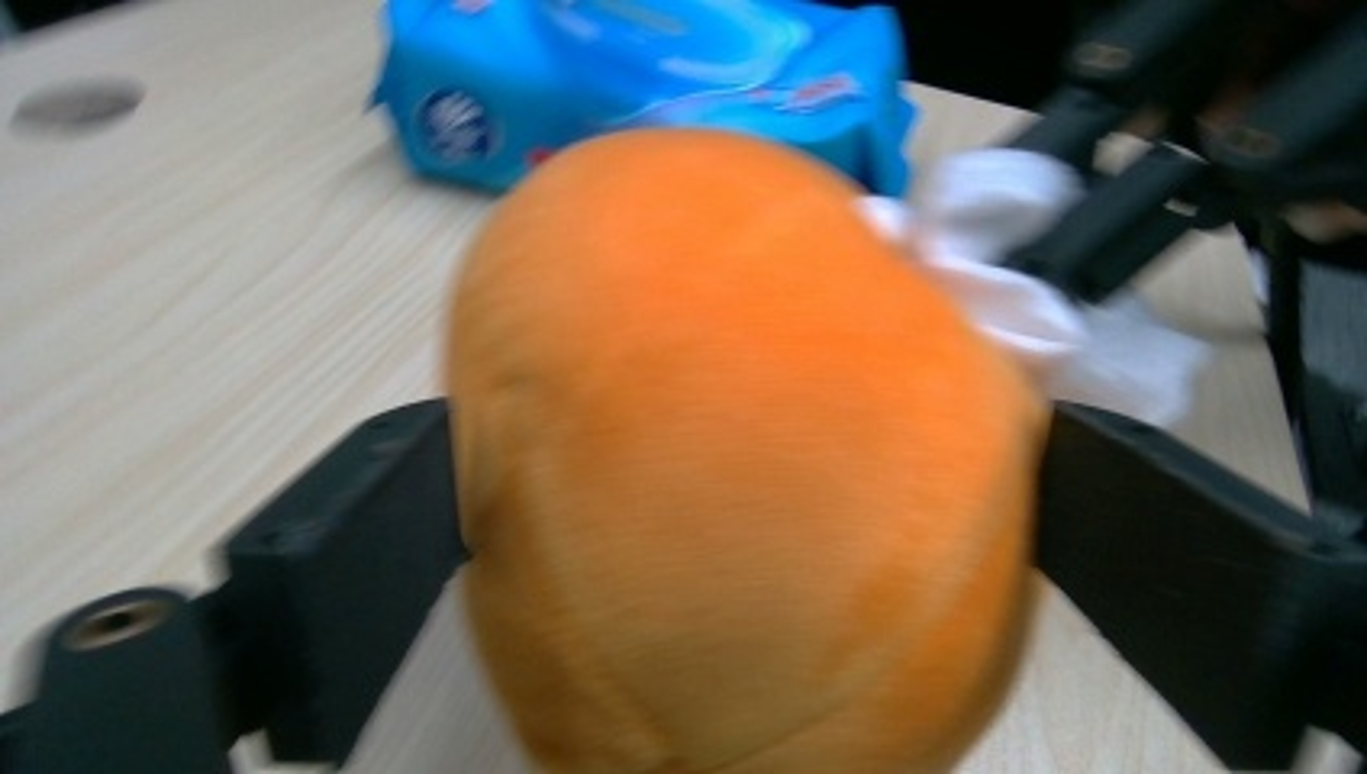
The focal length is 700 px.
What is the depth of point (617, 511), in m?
0.077
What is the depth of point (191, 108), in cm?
33.0
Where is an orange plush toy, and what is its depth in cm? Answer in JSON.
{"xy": [752, 427], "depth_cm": 7.8}
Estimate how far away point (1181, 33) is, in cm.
11.9
